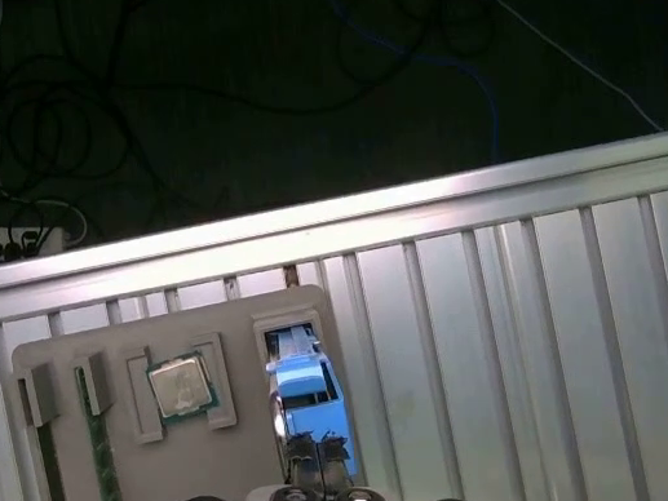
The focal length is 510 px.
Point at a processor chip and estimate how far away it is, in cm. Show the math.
Position in the image: (184, 393)
Opposite edges: (155, 396), (207, 378)
Span in the image = sqrt((207 - 155)**2 + (396 - 378)**2) = 55 px
True span ~ 3.4 cm
Depth = focal length * true span / span in the image = 510 * 3.4 / 55 = 31.5 cm
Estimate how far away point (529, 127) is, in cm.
115.0
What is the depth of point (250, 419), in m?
0.33
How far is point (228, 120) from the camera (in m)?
1.15
